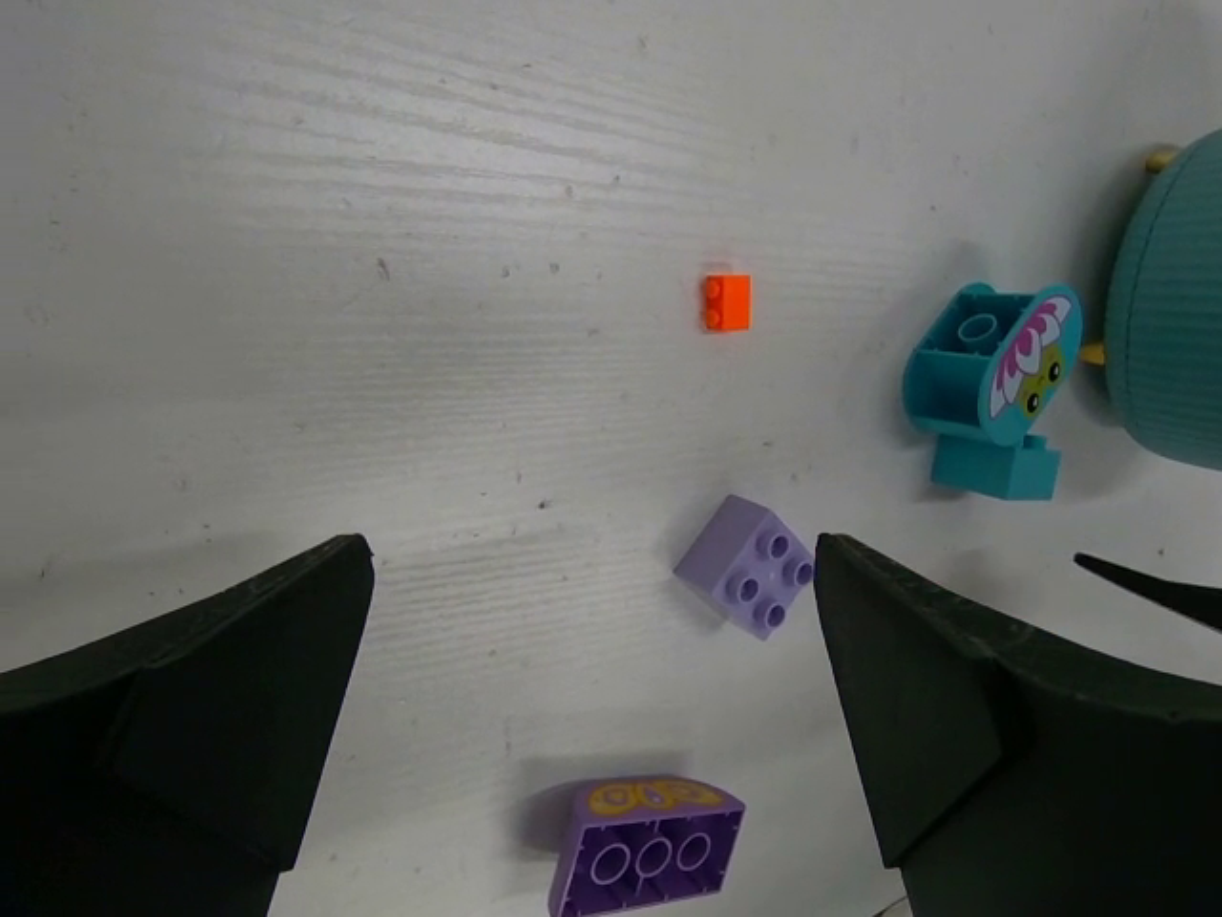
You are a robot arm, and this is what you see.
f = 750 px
Does the width of the purple brick seen at (749, 564) exceed 0.67 in?
Options: Yes | No
Yes

What is the true 3D distance from the round teal bowl seen at (1165, 304) to the small orange brick seen at (728, 291)?
Options: 4.2 in | 13.7 in | 7.6 in | 25.0 in
7.6 in

quick check: the round teal bowl seen at (1165, 304) or the purple brick seen at (749, 564) closer to cam?
Options: the round teal bowl | the purple brick
the purple brick

depth of the small orange brick seen at (728, 291)
Options: 5.8 in | 8.4 in
8.4 in

